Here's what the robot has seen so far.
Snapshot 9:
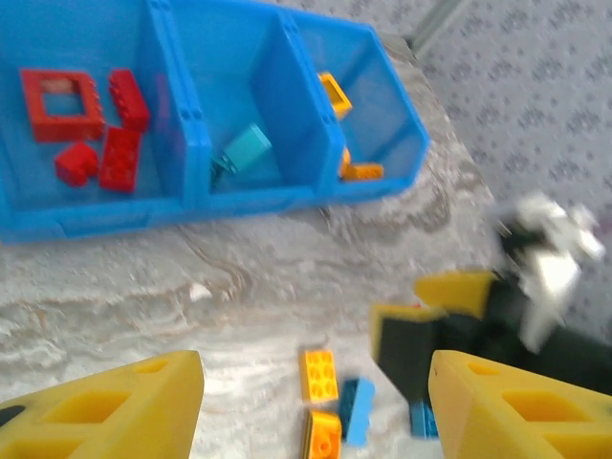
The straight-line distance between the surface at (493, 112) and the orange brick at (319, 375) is 65.3 cm.
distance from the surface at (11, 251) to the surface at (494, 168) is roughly 80.5 cm
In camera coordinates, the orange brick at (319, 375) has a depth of 38.6 cm.
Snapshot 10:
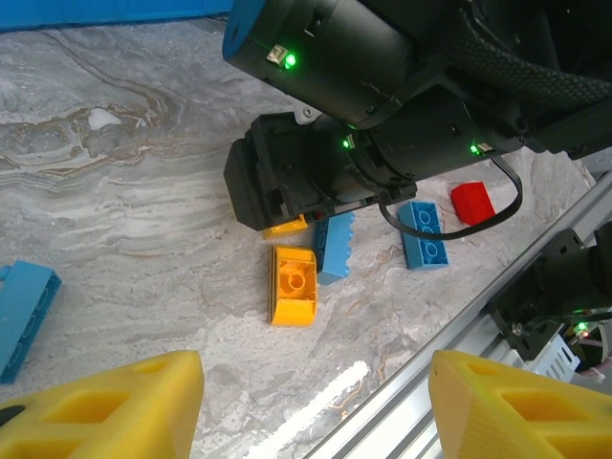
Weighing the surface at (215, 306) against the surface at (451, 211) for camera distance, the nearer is the surface at (215, 306).
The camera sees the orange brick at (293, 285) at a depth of 28.6 cm.
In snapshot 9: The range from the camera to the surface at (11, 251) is 32.2 cm.
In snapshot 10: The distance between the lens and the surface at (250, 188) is 23.9 cm.
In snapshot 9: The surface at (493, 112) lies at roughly 76.1 cm from the camera.
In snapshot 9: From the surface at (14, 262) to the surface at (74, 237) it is 5.2 cm.
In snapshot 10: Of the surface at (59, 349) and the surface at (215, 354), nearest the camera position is the surface at (59, 349).
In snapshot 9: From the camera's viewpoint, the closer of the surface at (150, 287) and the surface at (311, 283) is the surface at (150, 287).
